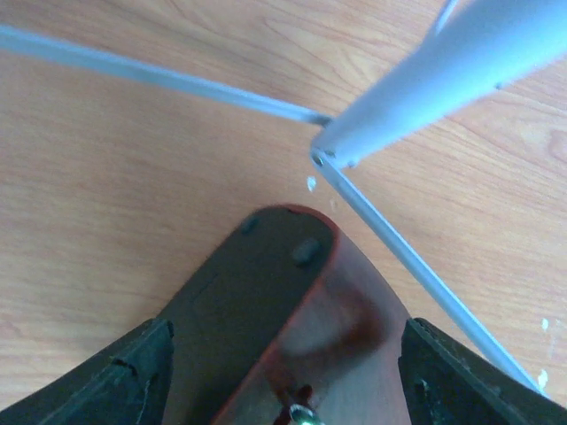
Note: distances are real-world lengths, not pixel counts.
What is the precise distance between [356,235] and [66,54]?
179 mm

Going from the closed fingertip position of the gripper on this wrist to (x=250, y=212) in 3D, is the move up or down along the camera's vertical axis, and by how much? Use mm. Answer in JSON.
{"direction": "up", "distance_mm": 35}

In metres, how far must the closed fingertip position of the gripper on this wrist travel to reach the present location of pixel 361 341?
0.024

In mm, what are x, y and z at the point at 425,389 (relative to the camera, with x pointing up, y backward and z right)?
(-41, -80, 34)

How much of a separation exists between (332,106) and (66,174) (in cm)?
14.9

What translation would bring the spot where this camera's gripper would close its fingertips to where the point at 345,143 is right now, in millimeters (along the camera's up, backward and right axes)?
(60, -31, 22)

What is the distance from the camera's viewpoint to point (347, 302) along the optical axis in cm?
10.3

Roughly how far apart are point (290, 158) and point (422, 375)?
0.459 ft

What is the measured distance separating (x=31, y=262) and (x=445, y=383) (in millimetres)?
167

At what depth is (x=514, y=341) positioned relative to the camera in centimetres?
23.9

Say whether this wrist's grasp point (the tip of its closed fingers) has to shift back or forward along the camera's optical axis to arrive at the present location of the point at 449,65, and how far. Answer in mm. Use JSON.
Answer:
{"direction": "back", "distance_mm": 19}

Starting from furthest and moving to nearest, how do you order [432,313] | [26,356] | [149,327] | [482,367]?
[432,313], [26,356], [149,327], [482,367]

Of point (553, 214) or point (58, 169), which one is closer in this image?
point (58, 169)

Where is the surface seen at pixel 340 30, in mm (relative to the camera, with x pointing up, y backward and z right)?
(117, -219, 38)

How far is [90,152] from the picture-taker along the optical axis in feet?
0.542

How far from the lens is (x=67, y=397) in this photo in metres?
0.056

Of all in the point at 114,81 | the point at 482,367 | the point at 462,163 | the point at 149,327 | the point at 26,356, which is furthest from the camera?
the point at 462,163

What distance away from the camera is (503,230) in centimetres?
24.7

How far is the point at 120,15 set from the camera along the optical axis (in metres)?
0.177

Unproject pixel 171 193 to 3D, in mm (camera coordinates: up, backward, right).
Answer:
(10, -176, -55)

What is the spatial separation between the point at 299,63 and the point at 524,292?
22.4cm

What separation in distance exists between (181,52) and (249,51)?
0.038m

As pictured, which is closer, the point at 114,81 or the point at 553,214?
the point at 114,81

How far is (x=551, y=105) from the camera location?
278 mm

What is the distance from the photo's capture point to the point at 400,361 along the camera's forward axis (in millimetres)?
94

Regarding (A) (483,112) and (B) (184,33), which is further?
(A) (483,112)

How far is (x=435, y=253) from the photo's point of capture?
22.5 centimetres
